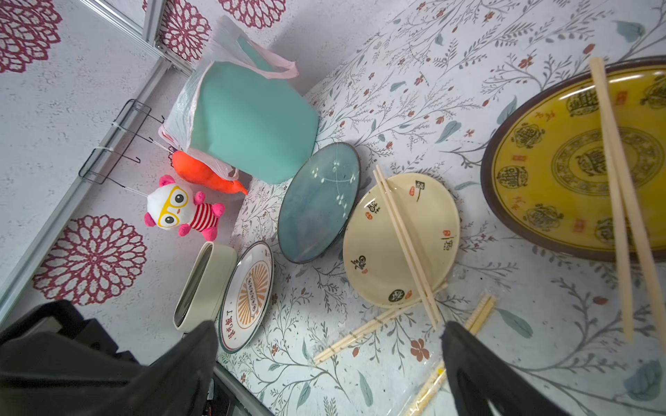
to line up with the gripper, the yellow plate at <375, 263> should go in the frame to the left.
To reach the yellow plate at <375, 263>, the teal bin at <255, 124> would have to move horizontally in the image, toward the right.
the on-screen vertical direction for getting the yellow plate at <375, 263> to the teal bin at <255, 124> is up
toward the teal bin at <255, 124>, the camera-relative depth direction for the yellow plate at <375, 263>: farther
